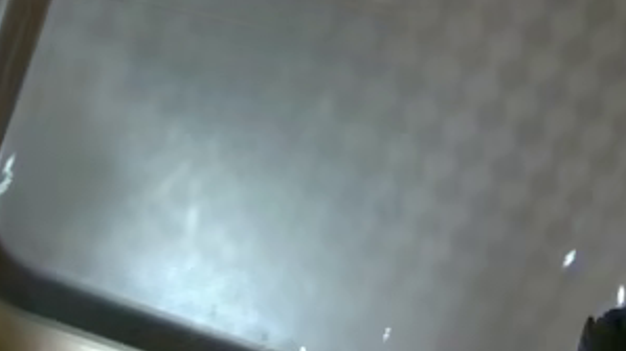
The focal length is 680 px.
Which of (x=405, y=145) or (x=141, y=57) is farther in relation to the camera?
(x=405, y=145)

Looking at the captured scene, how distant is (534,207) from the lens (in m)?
0.294

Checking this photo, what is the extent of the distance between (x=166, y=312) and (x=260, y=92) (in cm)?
10.9

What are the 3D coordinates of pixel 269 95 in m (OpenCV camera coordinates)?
(-0.017, -0.031, 0.262)

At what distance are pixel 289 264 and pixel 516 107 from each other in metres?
0.113

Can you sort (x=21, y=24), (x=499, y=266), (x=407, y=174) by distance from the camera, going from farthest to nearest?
(x=499, y=266) > (x=407, y=174) > (x=21, y=24)

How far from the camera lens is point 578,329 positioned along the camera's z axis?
12.69 inches

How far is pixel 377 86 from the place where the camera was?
0.868 ft

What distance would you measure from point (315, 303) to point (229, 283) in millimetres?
39

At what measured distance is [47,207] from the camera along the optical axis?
27.5 cm

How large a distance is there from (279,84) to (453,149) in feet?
0.248

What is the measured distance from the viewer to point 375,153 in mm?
276

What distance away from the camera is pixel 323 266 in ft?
0.974

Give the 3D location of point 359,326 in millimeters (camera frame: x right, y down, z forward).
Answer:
(20, 67, 312)

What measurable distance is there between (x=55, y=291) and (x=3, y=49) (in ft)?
0.356

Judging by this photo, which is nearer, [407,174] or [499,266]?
[407,174]

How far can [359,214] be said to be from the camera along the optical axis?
28.8cm

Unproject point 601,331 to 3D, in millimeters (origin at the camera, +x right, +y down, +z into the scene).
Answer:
(39, 21, 98)

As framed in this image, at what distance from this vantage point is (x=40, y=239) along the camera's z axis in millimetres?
281

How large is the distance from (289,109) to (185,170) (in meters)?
0.049

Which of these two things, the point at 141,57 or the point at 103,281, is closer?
the point at 141,57

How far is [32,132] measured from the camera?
10.23 inches

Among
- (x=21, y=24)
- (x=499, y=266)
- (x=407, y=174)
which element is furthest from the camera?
(x=499, y=266)
